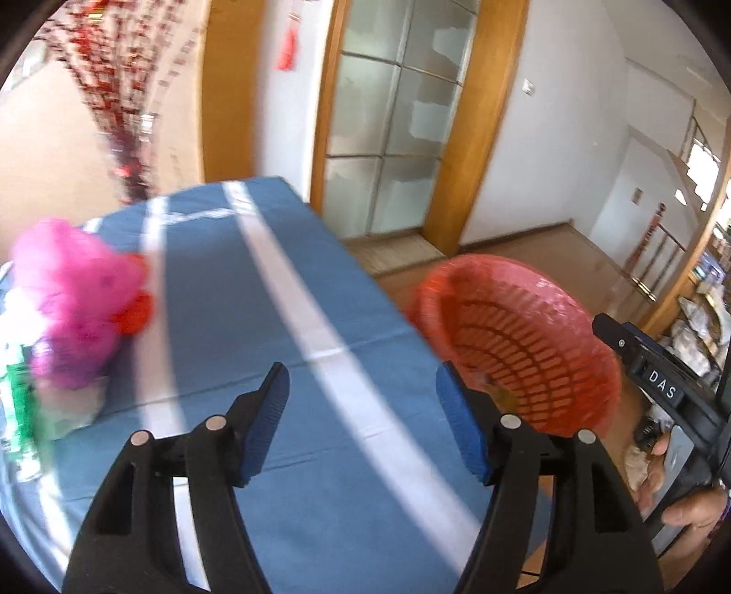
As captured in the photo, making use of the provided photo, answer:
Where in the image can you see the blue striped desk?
(274, 320)

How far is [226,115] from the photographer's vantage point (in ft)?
1.929

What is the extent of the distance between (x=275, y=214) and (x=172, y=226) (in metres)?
0.142

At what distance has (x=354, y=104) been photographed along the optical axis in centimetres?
104.5

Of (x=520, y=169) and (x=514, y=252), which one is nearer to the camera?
(x=520, y=169)

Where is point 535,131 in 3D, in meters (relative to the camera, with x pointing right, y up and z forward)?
(1.150, 1.119, 1.364)

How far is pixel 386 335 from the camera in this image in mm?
226

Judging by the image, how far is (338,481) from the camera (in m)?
0.138

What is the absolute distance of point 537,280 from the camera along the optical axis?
360 millimetres

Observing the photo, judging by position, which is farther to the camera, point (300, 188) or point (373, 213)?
point (373, 213)

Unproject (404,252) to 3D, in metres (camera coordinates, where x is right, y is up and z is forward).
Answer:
(0.252, 0.286, 1.716)

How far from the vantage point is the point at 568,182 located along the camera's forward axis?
2.109m

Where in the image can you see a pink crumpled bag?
[73,297]

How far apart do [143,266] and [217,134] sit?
596 mm

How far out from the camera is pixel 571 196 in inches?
94.54

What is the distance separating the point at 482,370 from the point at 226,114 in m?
0.886

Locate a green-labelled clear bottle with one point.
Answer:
(21, 407)

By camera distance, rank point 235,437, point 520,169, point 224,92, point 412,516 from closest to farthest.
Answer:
1. point 235,437
2. point 412,516
3. point 224,92
4. point 520,169

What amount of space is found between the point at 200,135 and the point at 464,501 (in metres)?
0.898

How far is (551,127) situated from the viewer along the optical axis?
1.412 m
